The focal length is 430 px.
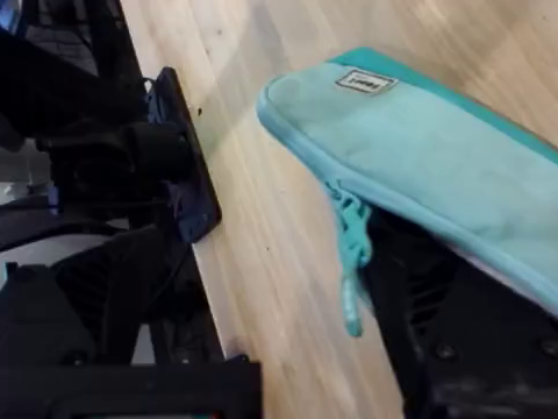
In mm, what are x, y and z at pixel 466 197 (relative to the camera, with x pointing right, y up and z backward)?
(77, 5, -180)

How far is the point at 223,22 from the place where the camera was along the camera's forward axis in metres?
0.415

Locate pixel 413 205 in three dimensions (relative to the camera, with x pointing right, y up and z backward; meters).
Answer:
(0.060, 0.002, -0.196)

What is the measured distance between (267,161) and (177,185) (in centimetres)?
14.4

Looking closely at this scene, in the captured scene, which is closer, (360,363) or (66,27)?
(360,363)

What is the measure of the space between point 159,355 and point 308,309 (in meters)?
2.181

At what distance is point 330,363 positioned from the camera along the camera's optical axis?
0.334 meters

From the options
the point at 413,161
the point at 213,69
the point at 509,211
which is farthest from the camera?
the point at 213,69

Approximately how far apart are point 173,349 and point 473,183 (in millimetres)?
2326

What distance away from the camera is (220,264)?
1.436 ft

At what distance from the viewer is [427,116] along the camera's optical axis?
0.709 ft

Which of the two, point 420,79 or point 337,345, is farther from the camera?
point 337,345

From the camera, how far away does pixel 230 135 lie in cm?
41.6

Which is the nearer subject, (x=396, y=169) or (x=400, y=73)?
(x=396, y=169)

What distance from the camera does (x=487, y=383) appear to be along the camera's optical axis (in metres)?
0.107

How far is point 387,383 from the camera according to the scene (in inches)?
11.71

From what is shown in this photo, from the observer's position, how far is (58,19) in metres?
2.574

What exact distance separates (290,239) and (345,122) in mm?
160

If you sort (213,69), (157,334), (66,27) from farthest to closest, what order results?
1. (66,27)
2. (157,334)
3. (213,69)

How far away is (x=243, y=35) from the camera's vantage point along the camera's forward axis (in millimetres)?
393

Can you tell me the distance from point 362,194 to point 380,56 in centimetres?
11.1

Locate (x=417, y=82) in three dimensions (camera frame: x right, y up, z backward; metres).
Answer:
(0.077, 0.071, -0.242)

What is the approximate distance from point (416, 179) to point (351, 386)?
0.189 m
